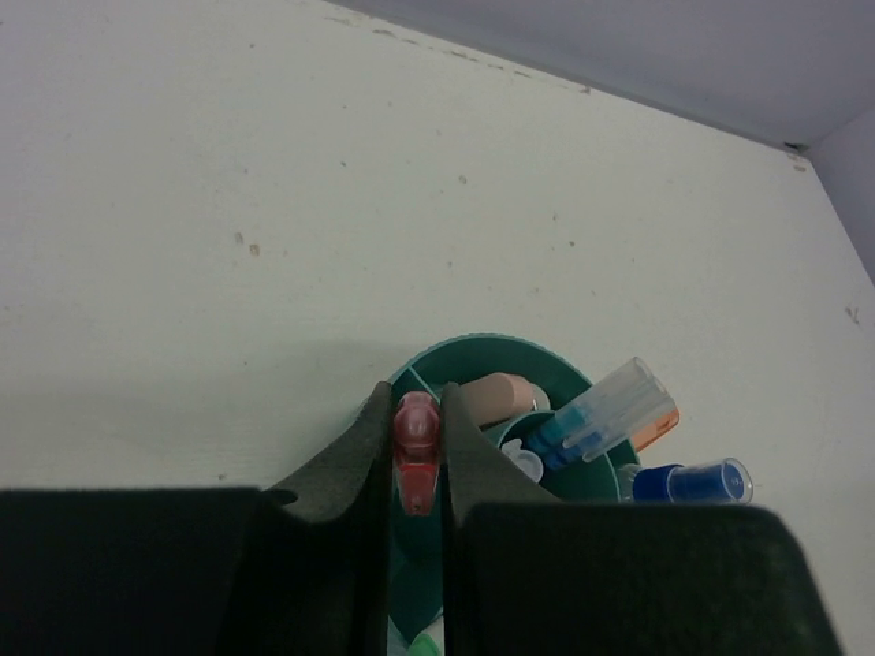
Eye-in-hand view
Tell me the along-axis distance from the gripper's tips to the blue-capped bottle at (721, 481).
About 0.6 centimetres.
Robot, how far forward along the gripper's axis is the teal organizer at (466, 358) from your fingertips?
About 7.9 centimetres.
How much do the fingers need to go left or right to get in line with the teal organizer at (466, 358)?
1.9 centimetres to the right.
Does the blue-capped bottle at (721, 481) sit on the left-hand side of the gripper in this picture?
No.
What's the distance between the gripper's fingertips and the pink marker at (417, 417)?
About 3.0 centimetres.
